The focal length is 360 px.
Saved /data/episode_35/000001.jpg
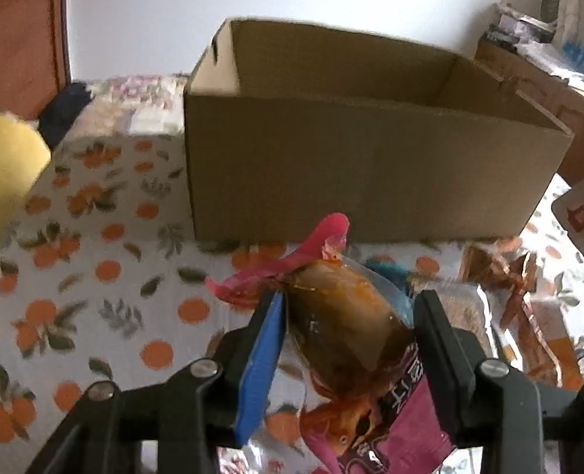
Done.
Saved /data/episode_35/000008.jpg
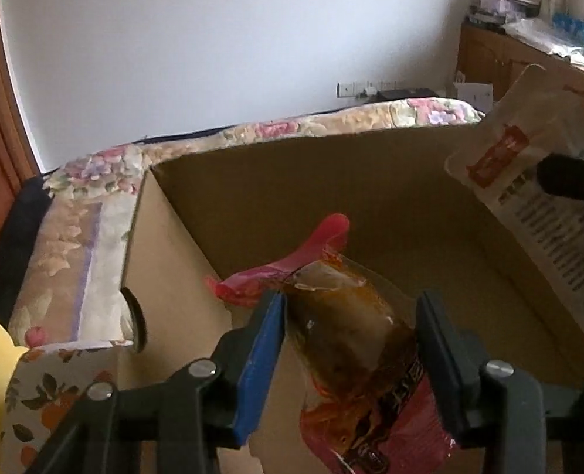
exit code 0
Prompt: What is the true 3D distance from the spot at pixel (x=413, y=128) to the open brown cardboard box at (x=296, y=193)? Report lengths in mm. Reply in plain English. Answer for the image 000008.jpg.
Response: The distance from the spot at pixel (x=413, y=128) to the open brown cardboard box at (x=296, y=193) is 98 mm.

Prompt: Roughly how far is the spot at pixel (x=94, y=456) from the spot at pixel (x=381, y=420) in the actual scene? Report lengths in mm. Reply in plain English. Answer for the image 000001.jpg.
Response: Measured point to point, the spot at pixel (x=94, y=456) and the spot at pixel (x=381, y=420) are 83 mm apart.

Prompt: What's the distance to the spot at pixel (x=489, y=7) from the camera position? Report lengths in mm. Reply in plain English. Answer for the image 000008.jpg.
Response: The distance from the camera to the spot at pixel (x=489, y=7) is 1424 mm.

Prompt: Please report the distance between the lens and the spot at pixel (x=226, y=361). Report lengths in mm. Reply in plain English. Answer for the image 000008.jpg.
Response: In camera coordinates, the spot at pixel (x=226, y=361) has a depth of 87 mm.

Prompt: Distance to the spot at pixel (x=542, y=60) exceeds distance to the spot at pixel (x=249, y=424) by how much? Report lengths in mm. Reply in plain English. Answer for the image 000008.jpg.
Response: Subtracting the depth of the spot at pixel (x=249, y=424) from that of the spot at pixel (x=542, y=60) gives 1098 mm.

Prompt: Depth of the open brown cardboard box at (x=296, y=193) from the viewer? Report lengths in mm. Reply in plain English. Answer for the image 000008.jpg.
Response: The z-distance from the camera to the open brown cardboard box at (x=296, y=193) is 261 mm.

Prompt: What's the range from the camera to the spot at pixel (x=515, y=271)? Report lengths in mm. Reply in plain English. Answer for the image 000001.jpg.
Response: Seen from the camera, the spot at pixel (x=515, y=271) lies at a depth of 239 mm.

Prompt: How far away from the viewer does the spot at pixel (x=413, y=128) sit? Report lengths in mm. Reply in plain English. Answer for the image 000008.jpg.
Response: The camera is separated from the spot at pixel (x=413, y=128) by 245 mm.

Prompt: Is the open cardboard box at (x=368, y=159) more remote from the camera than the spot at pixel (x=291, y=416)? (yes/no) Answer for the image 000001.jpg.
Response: yes

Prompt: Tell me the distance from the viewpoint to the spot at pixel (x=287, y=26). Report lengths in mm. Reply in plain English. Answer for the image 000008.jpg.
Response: The distance from the camera to the spot at pixel (x=287, y=26) is 1544 mm.

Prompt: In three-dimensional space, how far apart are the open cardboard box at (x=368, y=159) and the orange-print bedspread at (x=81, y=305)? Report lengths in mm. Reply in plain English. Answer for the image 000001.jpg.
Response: A straight line from the open cardboard box at (x=368, y=159) to the orange-print bedspread at (x=81, y=305) would be 221 mm long.

